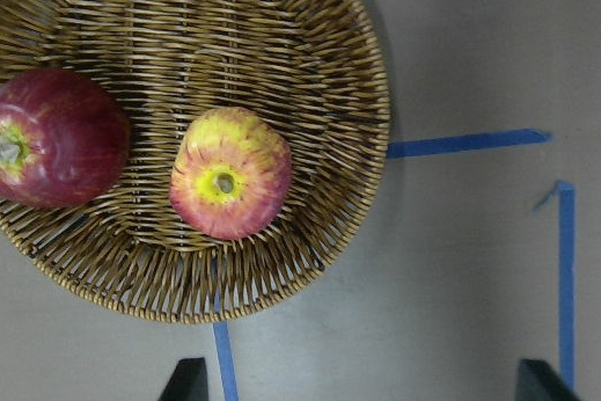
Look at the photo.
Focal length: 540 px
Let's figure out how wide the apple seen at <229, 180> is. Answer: 2.4 inches
